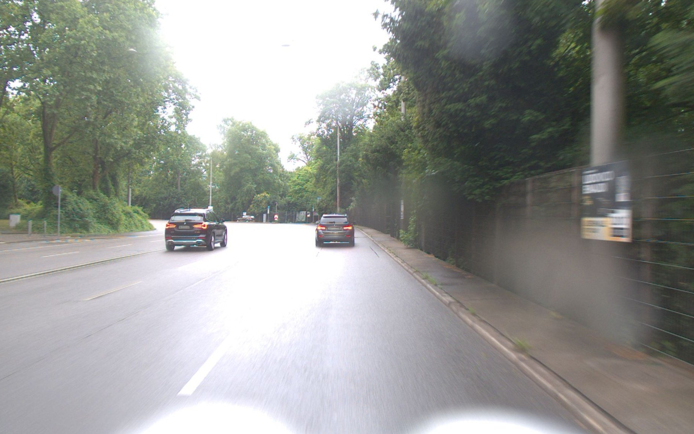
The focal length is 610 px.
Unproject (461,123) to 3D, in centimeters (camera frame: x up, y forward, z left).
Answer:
(167, 1142, -215)

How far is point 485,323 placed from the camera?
8.07 m

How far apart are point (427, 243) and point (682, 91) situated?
54.0ft

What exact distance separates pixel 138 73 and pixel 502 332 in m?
46.0

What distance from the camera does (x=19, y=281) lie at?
13.7 metres

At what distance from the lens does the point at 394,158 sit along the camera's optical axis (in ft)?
103

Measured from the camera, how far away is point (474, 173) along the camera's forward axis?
469 inches

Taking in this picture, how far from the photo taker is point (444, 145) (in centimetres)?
1221

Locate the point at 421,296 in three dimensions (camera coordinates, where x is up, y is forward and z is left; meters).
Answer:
(-1.38, 11.24, -1.37)

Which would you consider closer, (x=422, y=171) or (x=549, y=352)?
(x=549, y=352)

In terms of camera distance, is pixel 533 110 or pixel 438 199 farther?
pixel 438 199

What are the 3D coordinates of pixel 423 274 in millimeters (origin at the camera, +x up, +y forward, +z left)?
(-1236, 13818, -1724)

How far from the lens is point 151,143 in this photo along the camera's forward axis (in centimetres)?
5728

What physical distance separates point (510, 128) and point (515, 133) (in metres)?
0.33

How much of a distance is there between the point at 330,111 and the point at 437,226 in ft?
188

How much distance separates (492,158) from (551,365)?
6693 millimetres

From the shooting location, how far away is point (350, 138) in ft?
262

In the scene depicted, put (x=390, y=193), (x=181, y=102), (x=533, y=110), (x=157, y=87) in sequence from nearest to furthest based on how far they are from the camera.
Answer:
(x=533, y=110) → (x=390, y=193) → (x=157, y=87) → (x=181, y=102)

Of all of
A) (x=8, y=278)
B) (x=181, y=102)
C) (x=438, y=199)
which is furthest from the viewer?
(x=181, y=102)

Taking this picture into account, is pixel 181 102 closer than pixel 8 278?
No

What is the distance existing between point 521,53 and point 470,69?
1.15m

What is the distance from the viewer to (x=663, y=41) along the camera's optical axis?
15.0ft

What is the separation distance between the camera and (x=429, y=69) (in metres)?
11.8
